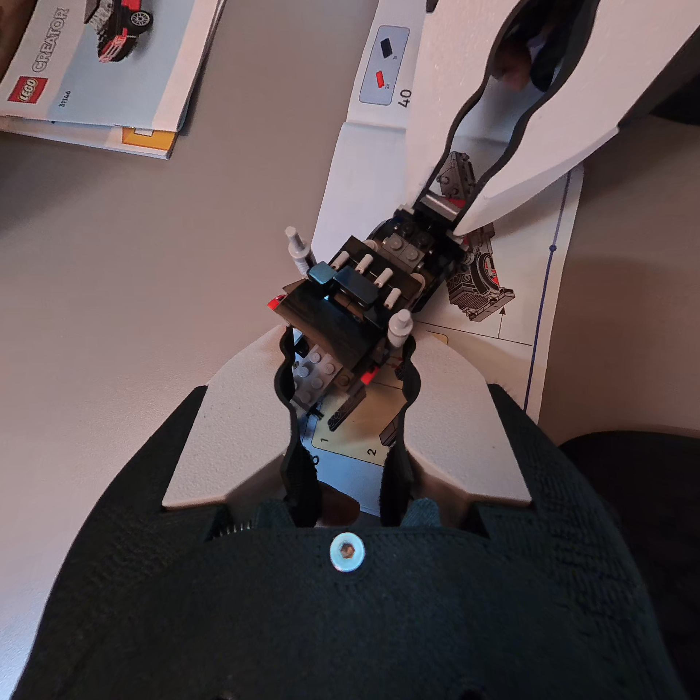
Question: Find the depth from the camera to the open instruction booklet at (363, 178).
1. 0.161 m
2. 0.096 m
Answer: 1.

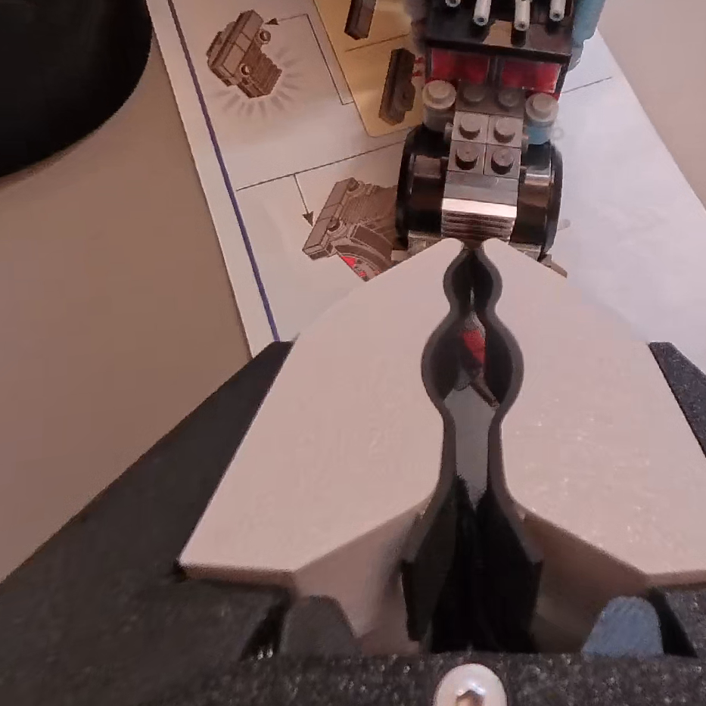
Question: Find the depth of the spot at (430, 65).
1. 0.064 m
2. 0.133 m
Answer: 2.

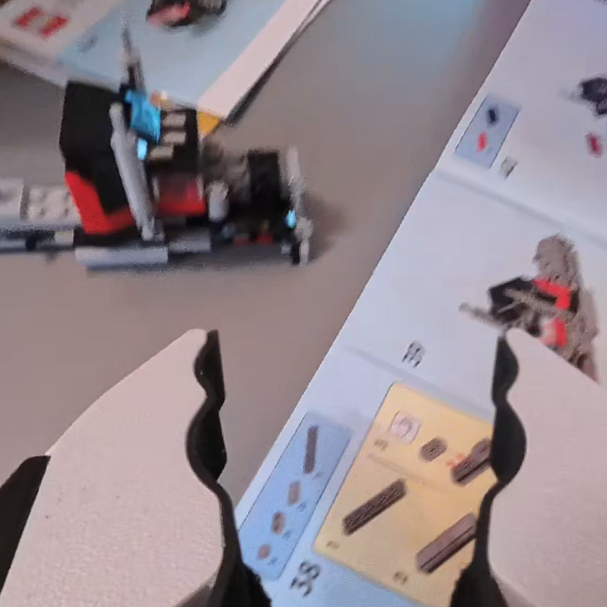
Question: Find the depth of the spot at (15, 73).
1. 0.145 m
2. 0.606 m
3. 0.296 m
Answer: 3.

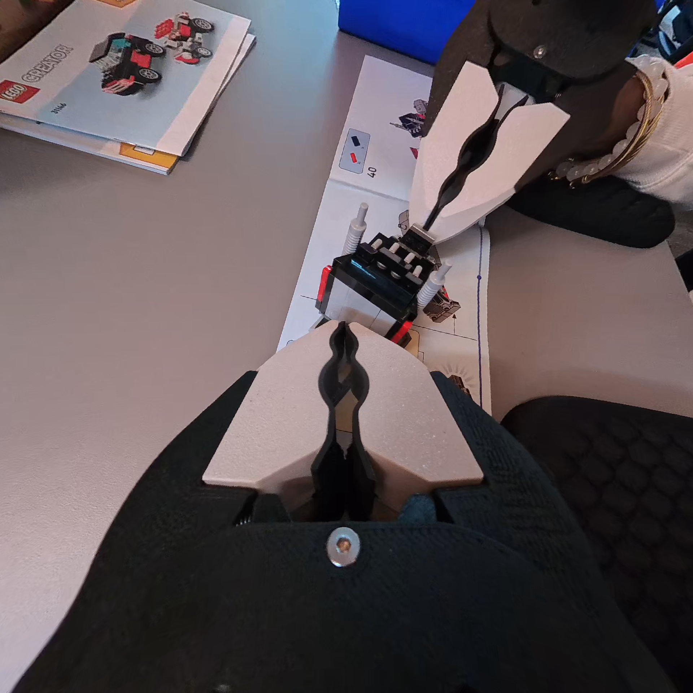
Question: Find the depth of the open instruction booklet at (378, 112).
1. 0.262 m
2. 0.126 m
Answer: 1.

